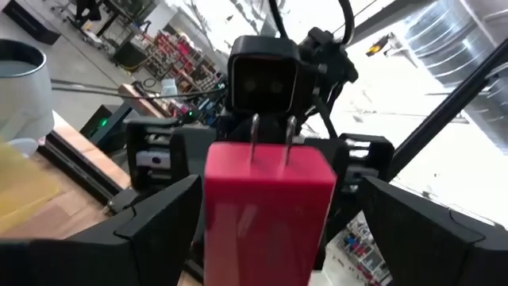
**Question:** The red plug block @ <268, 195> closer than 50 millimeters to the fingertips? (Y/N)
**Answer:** Y.

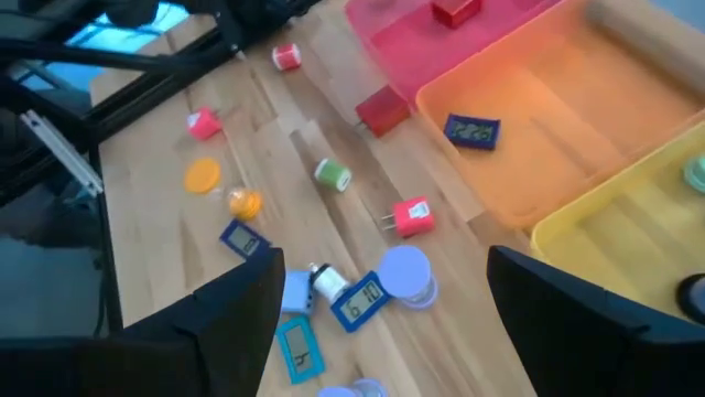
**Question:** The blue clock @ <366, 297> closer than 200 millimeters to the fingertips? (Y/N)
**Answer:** N.

